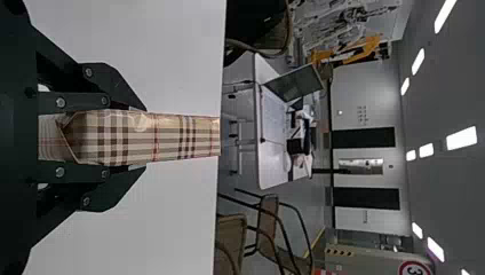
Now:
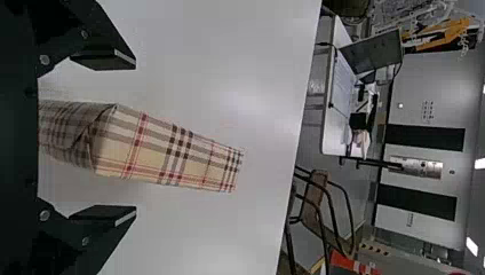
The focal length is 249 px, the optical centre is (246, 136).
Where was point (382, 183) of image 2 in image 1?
[336, 187]
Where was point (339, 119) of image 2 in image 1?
[274, 150]
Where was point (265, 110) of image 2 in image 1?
[163, 195]
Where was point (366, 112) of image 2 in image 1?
[300, 138]
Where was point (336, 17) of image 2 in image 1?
[256, 55]
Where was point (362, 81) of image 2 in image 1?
[293, 108]
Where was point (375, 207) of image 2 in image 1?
[334, 210]
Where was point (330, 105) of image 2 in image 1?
[261, 141]
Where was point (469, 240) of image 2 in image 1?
[414, 225]
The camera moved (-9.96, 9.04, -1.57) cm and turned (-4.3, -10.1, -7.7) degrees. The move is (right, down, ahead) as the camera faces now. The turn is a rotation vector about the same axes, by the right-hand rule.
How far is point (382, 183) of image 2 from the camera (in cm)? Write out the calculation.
In image 1: (336, 187)
Lens distortion: small
Corrected for the turn = (336, 187) rotated by (4.3, 10.1, 7.7) degrees = (380, 187)
Parallax in y = 187 - 183 = 4 px, too small to triangulate
Depth ~ 923.5 cm
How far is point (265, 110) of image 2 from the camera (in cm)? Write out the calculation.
In image 1: (163, 195)
Lens distortion: small
Corrected for the turn = (163, 195) rotated by (4.3, 10.1, 7.7) degrees = (205, 165)
Parallax in x = 205 - 265 = -60 px
Pixels from centre = 205 - 246 = -41 px
Depth = (focal length * move right - pixels from centre * move ahead) / parallax = (249 * (-9.96) - (-41) * (-1.57)) / (-60) = (-2480.04 - 64.37) / (-60) = -2544.41 / (-60) = 42.4 cm
